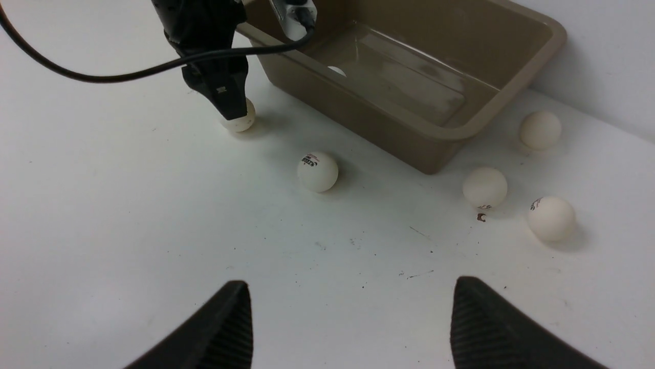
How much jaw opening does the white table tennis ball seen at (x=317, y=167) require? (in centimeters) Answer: approx. 3.8 cm
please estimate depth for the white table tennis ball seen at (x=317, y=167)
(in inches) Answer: approx. 17.1 in
